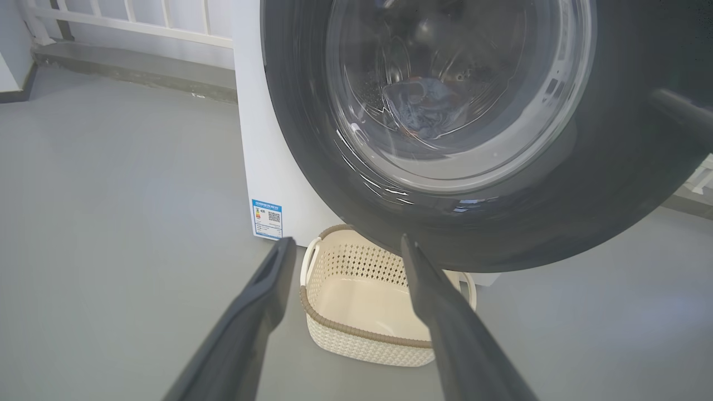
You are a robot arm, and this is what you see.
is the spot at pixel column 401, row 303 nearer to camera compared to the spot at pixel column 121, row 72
Yes
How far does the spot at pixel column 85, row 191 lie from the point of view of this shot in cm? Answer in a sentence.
The spot at pixel column 85, row 191 appears at a camera distance of 65.5 cm.
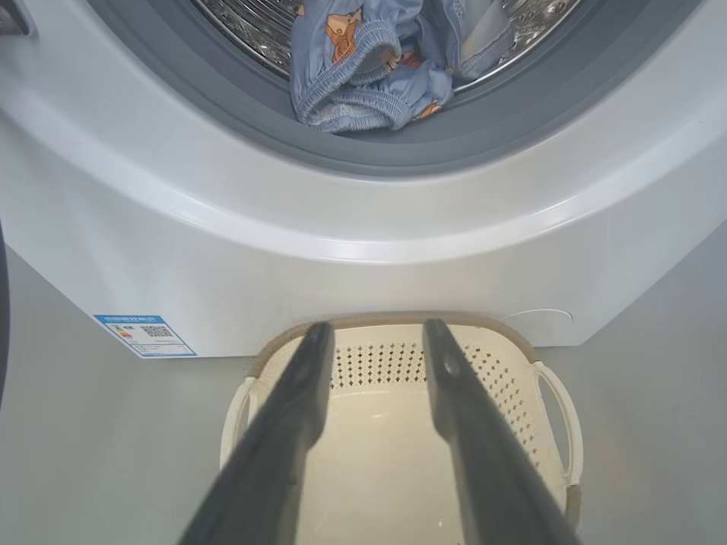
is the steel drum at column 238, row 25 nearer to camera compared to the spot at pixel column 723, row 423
Yes
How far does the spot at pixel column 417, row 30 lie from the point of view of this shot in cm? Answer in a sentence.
The spot at pixel column 417, row 30 appears at a camera distance of 25.3 cm.
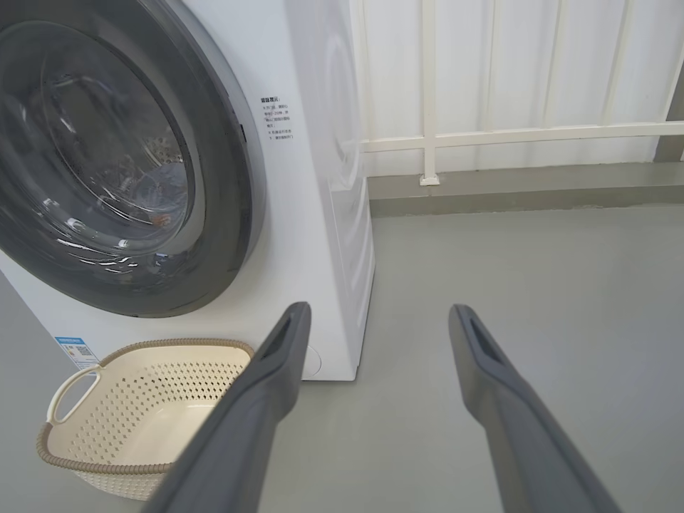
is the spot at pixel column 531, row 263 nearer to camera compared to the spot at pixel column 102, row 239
No
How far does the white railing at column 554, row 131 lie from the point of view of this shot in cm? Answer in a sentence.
The white railing at column 554, row 131 appears at a camera distance of 110.0 cm.
